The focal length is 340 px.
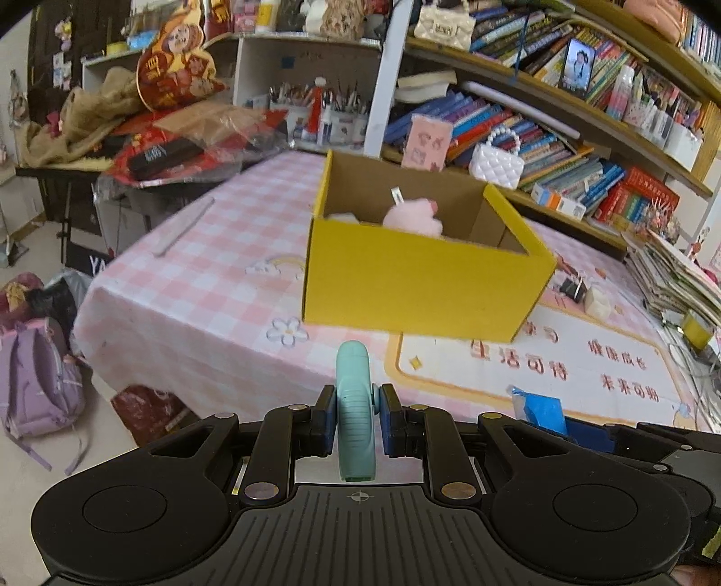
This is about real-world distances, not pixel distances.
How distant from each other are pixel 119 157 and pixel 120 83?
0.387 metres

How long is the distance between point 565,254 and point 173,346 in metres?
0.741

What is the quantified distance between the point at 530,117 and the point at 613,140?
312mm

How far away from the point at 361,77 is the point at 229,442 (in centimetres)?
109.5

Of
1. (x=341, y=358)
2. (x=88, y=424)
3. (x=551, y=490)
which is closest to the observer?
(x=551, y=490)

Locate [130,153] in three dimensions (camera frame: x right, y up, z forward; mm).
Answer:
(-530, 362, 573)

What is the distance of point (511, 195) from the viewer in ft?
2.403

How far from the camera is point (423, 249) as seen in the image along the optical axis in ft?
0.936

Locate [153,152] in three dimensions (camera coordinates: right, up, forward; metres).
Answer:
(-0.427, 0.326, 0.536)

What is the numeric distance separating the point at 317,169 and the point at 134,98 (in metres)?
0.658

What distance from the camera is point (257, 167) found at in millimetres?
650

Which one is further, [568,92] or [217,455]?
[568,92]

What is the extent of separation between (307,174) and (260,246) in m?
0.299

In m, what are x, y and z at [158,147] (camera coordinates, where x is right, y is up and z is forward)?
(-0.427, 0.344, 0.550)

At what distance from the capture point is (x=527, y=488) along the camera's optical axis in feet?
0.185

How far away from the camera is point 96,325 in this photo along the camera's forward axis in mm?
355

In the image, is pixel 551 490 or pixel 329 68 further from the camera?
pixel 329 68

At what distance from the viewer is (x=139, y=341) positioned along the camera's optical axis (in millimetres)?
354

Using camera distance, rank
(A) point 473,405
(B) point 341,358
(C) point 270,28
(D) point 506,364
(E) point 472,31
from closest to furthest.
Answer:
(B) point 341,358
(A) point 473,405
(D) point 506,364
(E) point 472,31
(C) point 270,28

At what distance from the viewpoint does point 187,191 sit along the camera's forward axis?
0.558 metres

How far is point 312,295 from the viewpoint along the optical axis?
31.6 centimetres

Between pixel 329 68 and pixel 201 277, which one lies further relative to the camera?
pixel 329 68

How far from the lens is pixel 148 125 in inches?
26.29
